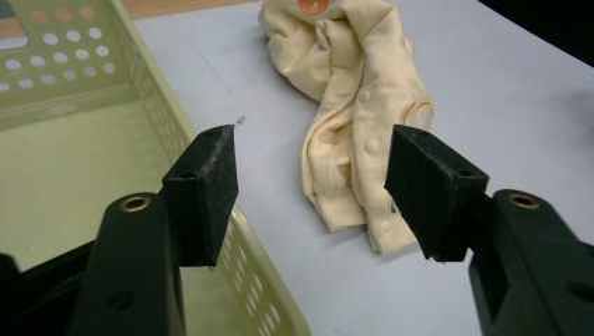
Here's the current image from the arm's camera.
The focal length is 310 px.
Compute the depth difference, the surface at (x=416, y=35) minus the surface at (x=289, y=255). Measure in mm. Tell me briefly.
By about 212 millimeters.
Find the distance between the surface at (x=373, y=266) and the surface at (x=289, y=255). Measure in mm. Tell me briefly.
Approximately 63 millimeters.
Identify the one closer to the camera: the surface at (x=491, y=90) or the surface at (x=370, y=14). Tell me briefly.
The surface at (x=370, y=14), it seems.
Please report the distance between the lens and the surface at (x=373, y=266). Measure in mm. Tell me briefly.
Estimated at 226 millimeters.
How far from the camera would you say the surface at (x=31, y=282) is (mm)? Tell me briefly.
I'd estimate 64 millimeters.
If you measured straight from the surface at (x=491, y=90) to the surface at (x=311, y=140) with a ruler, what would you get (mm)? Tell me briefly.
282 millimeters or so.
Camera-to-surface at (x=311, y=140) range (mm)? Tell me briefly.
About 248 millimeters.
